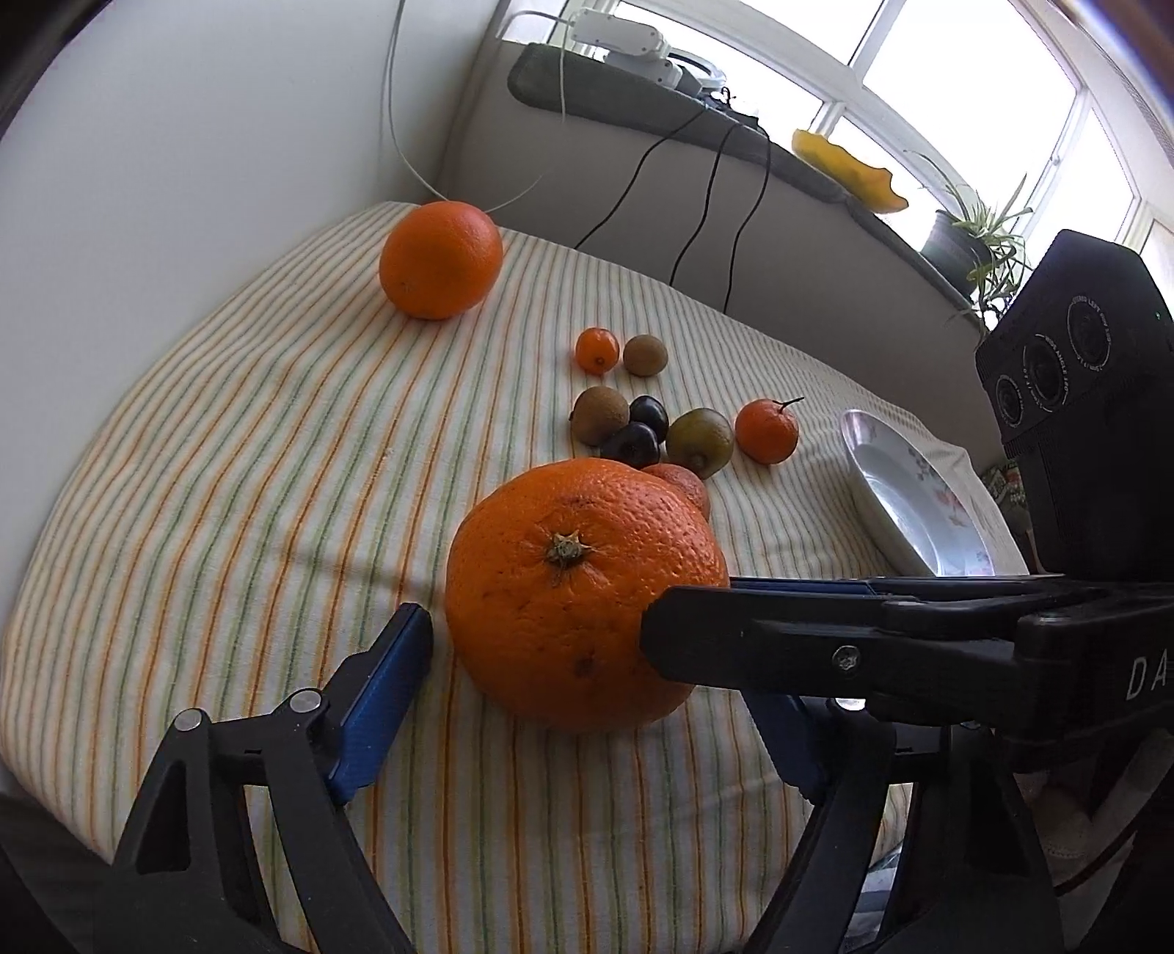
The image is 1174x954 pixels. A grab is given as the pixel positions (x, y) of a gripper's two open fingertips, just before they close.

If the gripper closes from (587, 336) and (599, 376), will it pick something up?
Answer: Yes

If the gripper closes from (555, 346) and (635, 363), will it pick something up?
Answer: No

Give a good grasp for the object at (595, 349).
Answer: [[565, 330], [630, 381]]

